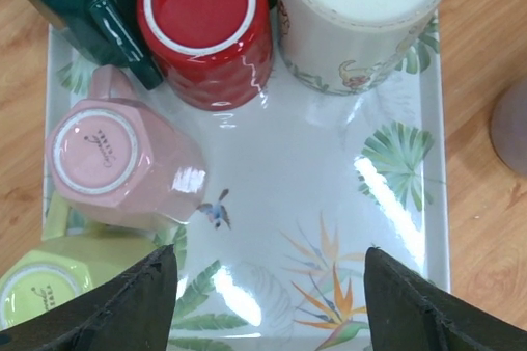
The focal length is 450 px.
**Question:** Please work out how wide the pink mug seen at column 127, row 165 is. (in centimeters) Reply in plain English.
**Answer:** Measured across, the pink mug seen at column 127, row 165 comes to 7.2 cm.

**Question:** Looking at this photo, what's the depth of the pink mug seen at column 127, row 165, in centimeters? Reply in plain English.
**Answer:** From the viewpoint of this photo, the pink mug seen at column 127, row 165 is 24.3 cm away.

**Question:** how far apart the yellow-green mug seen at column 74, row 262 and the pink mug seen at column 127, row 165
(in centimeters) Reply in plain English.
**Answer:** The yellow-green mug seen at column 74, row 262 and the pink mug seen at column 127, row 165 sit about 6.0 cm from each other.

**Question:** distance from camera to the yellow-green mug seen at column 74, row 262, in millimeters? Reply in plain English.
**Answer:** The yellow-green mug seen at column 74, row 262 appears at a camera distance of 243 mm.

